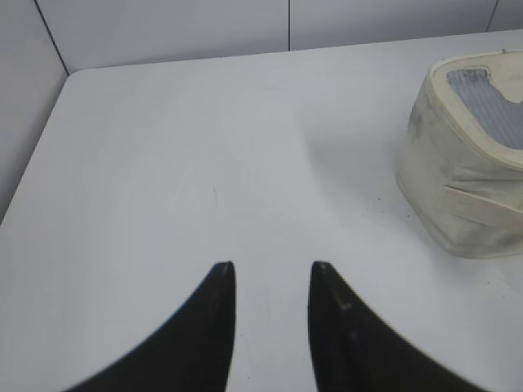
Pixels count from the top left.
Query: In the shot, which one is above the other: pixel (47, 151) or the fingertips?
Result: pixel (47, 151)
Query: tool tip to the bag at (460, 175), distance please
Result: 278 mm
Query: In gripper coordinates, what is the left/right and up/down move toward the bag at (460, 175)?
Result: right 163 mm, down 41 mm
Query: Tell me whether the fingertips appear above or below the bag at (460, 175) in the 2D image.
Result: below
